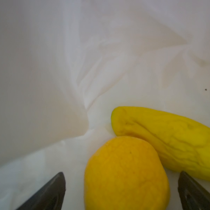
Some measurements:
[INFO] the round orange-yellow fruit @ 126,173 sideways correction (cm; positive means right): 0.5
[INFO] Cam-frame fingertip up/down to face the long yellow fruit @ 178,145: up
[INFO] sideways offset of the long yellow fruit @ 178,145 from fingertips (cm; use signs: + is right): 5.2
